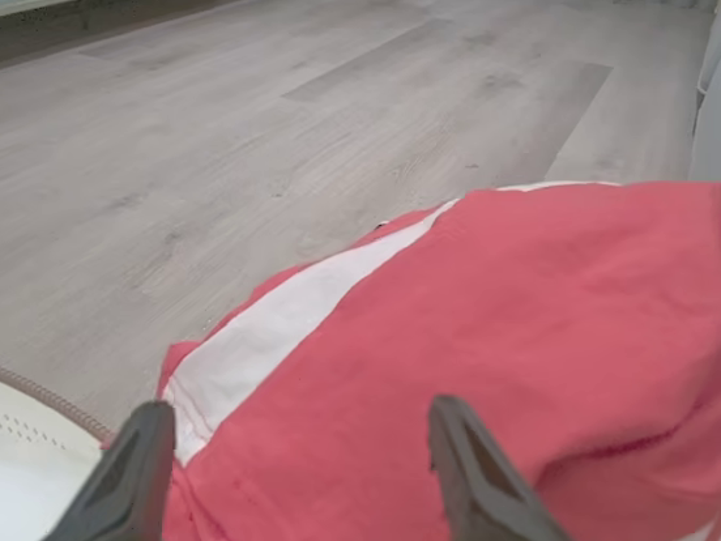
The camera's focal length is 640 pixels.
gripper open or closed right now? Open, fingers spread apart
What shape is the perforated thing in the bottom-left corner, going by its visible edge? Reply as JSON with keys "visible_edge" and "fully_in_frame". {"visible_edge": "curved", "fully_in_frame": false}
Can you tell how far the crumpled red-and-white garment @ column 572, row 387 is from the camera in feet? 0.6
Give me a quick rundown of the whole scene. A red piece of fabric with a white band along its edge lies in the foreground, with two grey gripper fingers over it at the bottom of the frame. Behind it is a grey wood-plank floor, mostly clear. A white perforated item with a curved rim pokes in at the lower left, and something pale stands at the right edge.
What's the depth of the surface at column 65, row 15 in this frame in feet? 7.8
